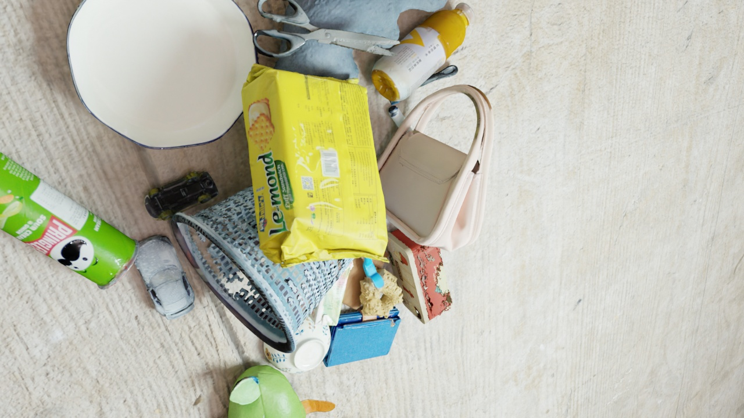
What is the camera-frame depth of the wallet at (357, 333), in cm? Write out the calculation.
Edges: (330, 331), (400, 322)
True size across the view ≈ 12.5 cm
Apparent size = √((400 - 330)² + (331 - 322)²) = 71 px
Focal length ≈ 530 px
Depth = focal length × true size / apparent size = 530 × 12.5 / 71 = 93.3 cm
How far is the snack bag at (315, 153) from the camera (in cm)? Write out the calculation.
Edges: (299, 73), (320, 261)
True size across the view ≈ 22.3 cm
Apparent size = √((320 - 299)² + (261 - 73)²) = 189 px
Depth = focal length × true size / apparent size = 530 × 22.3 / 189 = 62.5 cm
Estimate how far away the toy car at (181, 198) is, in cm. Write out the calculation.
Edges: (146, 210), (213, 180)
True size across the view ≈ 9.5 cm
Apparent size = √((213 - 146)² + (210 - 180)²) = 73 px
Depth = focal length × true size / apparent size = 530 × 9.5 / 73 = 69.0 cm
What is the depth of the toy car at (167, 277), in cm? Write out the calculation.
Edges: (147, 237), (181, 316)
True size across the view ≈ 11.5 cm
Apparent size = √((181 - 147)² + (316 - 237)²) = 86 px
Depth = focal length × true size / apparent size = 530 × 11.5 / 86 = 70.9 cm
